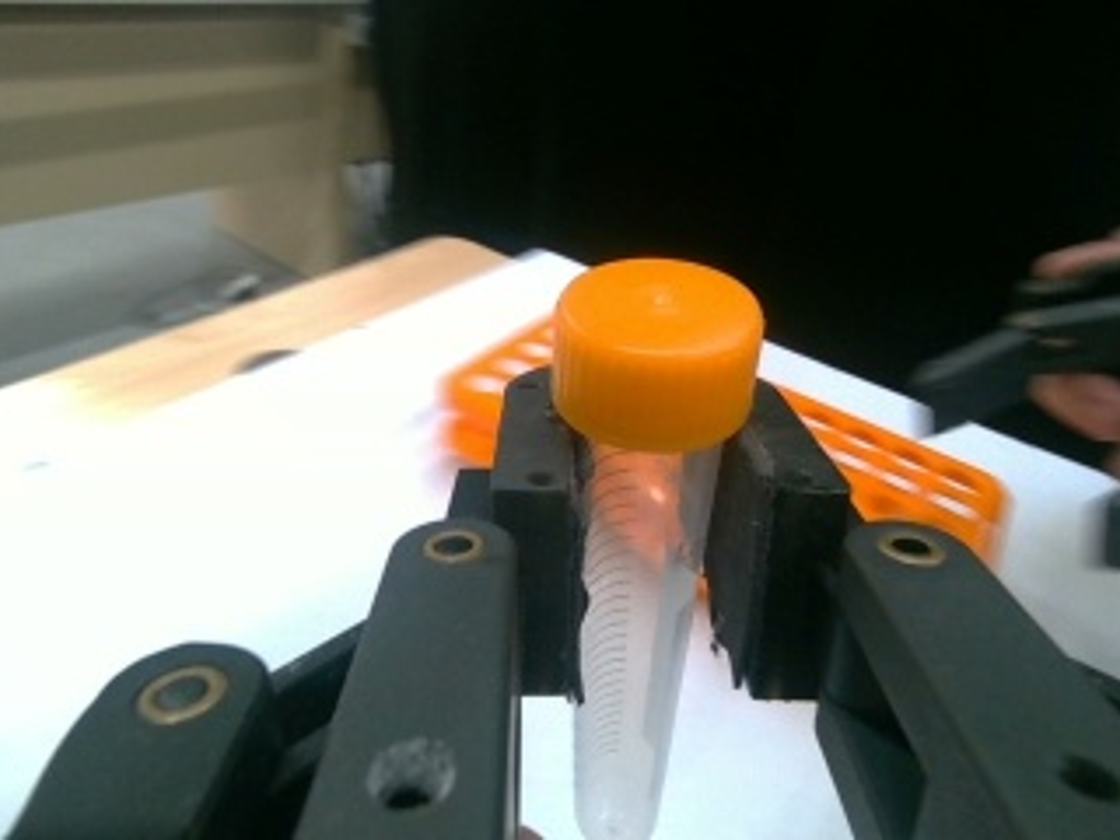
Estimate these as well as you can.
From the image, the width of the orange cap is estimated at 0.023 metres.
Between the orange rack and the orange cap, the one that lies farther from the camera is the orange rack.
